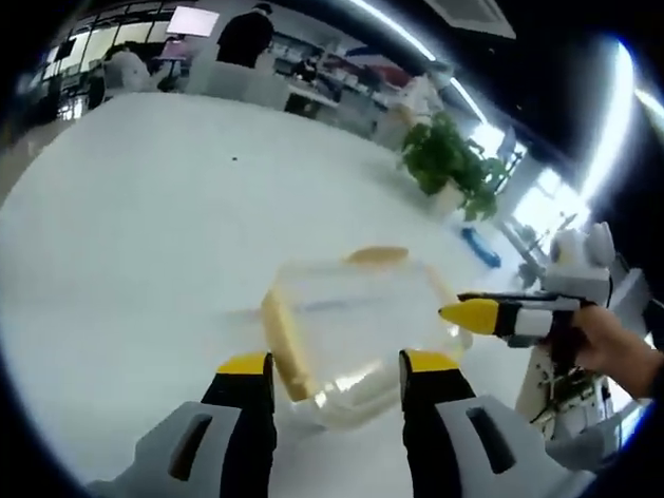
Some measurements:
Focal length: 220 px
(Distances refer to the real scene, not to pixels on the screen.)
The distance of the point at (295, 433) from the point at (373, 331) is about 13.5 cm.
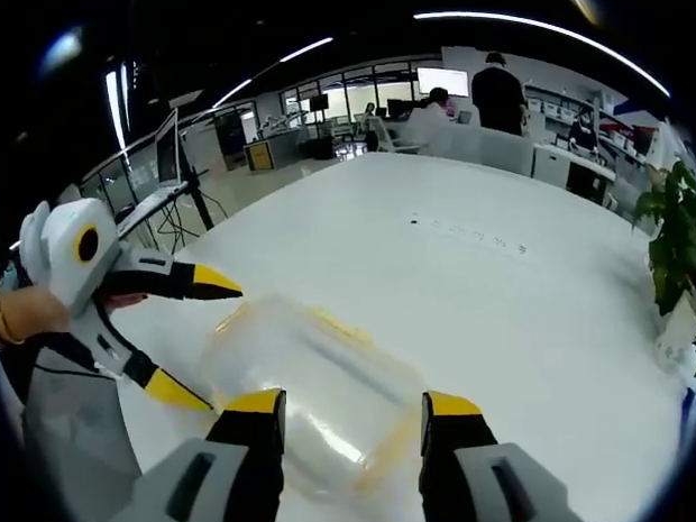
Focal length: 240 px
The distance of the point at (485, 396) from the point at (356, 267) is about 24.2 cm.
